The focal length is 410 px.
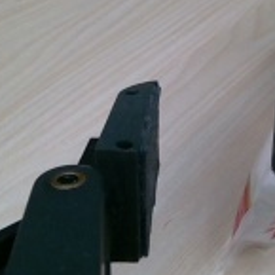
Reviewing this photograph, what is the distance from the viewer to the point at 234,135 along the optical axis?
0.966 ft

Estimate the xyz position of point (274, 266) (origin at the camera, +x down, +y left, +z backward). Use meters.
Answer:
(0.075, -0.080, -0.234)

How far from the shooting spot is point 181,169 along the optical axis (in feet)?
0.91

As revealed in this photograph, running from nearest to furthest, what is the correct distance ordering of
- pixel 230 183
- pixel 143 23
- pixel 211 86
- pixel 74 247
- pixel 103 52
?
pixel 74 247
pixel 230 183
pixel 211 86
pixel 103 52
pixel 143 23

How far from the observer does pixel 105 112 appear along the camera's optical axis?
306 millimetres

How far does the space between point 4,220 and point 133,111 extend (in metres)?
0.18

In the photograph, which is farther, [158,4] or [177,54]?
[158,4]

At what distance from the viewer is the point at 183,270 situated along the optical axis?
23.4 cm

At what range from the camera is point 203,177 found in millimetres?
272

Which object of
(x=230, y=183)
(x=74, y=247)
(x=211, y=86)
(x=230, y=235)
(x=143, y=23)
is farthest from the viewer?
(x=143, y=23)

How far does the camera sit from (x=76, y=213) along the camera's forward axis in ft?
0.22

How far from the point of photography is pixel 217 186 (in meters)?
0.27

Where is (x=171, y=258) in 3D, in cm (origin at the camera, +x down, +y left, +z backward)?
(6.9, -2.0, -23.8)

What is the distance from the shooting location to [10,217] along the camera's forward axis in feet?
0.83

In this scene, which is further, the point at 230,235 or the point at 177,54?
the point at 177,54

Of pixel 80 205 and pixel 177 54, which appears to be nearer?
pixel 80 205

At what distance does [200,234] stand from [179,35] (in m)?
0.19

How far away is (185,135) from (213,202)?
5.6 centimetres

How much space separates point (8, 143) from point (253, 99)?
18.2 centimetres

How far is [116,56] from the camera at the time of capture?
34.5 cm

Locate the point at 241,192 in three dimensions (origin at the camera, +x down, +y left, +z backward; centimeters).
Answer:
(3.6, -6.9, -26.5)

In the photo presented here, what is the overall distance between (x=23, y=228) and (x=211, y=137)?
0.785 feet

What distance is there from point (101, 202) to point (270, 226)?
164 millimetres
